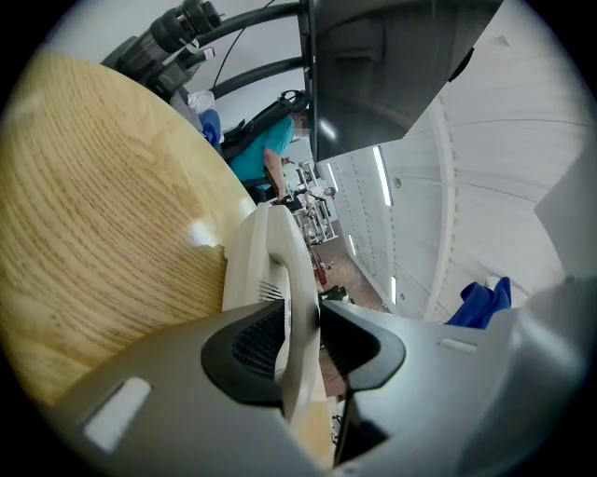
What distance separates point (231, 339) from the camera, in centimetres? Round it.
5 cm

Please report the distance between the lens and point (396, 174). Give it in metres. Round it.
2.44 m

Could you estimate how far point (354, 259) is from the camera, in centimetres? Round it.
510 cm

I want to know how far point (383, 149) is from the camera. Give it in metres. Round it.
2.46 m

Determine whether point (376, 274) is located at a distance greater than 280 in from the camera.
nope

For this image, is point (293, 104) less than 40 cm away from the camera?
nope

